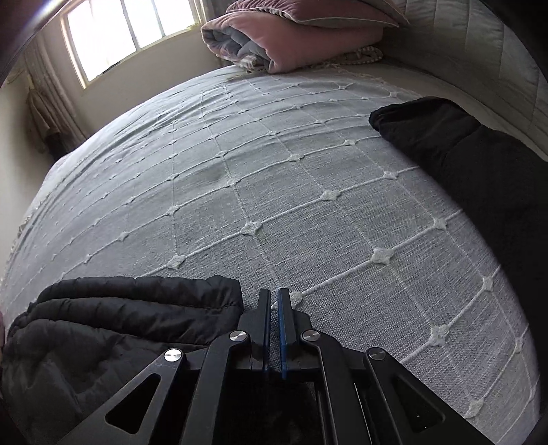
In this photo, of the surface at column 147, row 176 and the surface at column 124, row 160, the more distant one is the surface at column 124, row 160.
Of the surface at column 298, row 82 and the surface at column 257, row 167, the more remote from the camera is the surface at column 298, row 82.
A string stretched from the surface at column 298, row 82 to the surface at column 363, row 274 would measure 50.1 cm.
